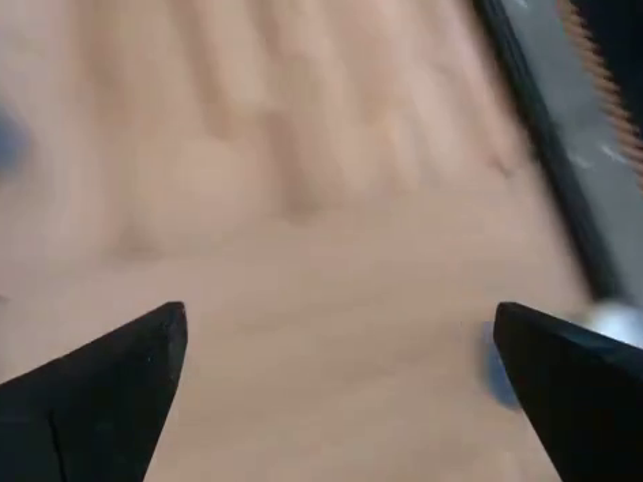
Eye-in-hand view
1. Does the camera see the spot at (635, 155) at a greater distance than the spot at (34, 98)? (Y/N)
Y
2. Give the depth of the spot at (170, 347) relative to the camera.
9.3 cm
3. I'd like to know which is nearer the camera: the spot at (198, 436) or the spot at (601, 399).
The spot at (601, 399)
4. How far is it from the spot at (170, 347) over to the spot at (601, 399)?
8.2 cm
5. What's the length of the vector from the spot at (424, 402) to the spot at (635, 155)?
36.4 cm
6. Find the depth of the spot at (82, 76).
35.6 cm
